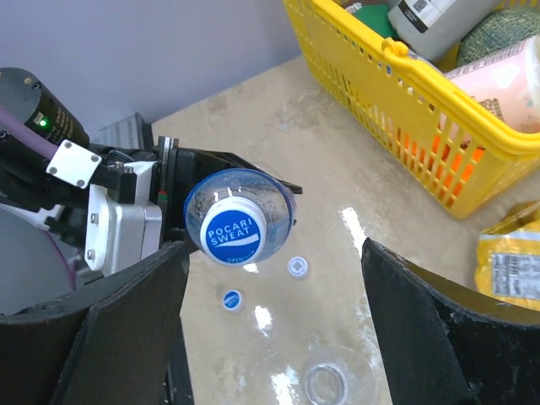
Moving straight along its axis, the tool tip reaches the level of the yellow packet after 10.4 cm.
Moving straight along its axis, the tool tip reaches the level of the blue-labelled bottle after 1.2 cm.
To center on the blue-labelled bottle, the arm must translate left.
Compared with the fingertips, the yellow packet sits off to the side by 27.2 cm to the right.
The left-right offset of the dark blue label @ column 233, row 234 with respect to the end effector is 1.8 cm to the left.
The camera sees the dark blue label @ column 233, row 234 at a depth of 14.9 cm.
